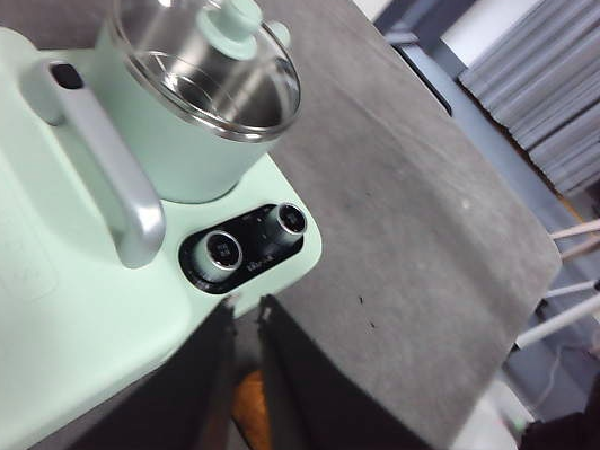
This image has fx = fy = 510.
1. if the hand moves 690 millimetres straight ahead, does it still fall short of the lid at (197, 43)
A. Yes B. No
B
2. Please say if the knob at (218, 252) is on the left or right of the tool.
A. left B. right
A
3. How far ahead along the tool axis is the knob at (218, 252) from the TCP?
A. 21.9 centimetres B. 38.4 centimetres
A
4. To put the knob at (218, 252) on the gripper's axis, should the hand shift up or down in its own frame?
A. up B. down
B
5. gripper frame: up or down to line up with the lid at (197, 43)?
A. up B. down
A
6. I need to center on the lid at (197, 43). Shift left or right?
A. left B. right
A
